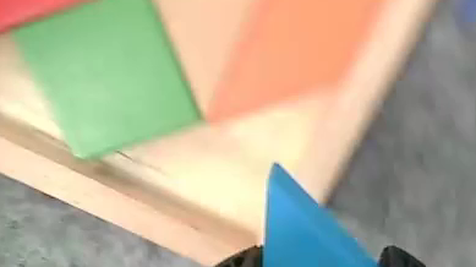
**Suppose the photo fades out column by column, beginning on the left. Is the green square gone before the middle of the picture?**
yes

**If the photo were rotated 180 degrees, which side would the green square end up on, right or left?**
right

